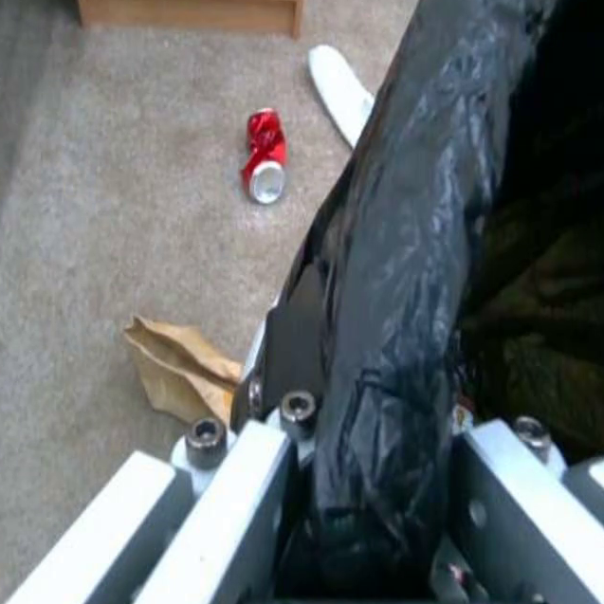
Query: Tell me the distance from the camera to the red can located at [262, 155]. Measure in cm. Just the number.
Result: 68.1
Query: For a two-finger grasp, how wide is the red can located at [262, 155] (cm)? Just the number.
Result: 5.7
